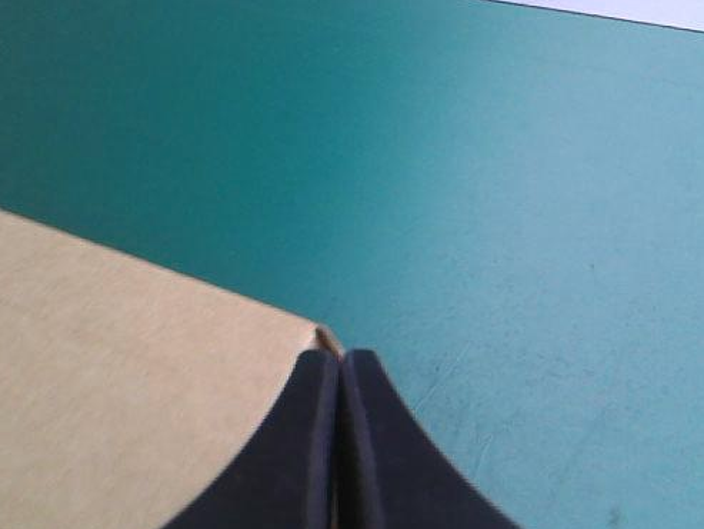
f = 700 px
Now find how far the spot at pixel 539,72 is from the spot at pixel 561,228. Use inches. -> 5 inches.
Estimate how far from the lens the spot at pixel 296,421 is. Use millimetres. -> 94 millimetres.
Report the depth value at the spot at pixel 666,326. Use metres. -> 0.43 metres.
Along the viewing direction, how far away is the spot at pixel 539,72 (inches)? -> 21 inches.
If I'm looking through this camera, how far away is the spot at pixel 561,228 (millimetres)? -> 464 millimetres.
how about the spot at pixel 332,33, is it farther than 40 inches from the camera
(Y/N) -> N.
